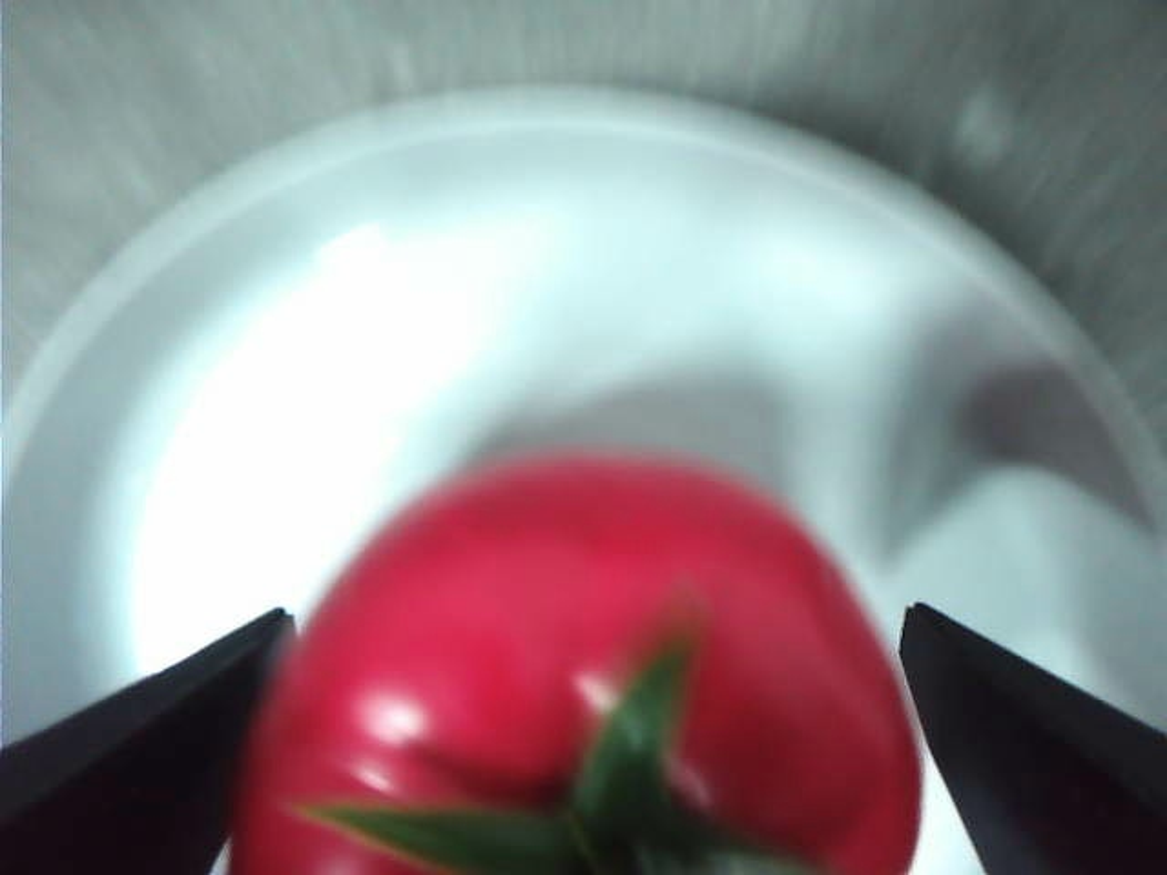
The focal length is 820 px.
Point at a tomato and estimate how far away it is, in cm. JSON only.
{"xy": [464, 664], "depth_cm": 8.6}
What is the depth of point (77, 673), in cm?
14.1
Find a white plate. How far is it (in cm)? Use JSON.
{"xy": [431, 287], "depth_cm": 12.5}
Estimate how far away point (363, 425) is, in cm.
13.1
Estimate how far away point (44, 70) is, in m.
0.13
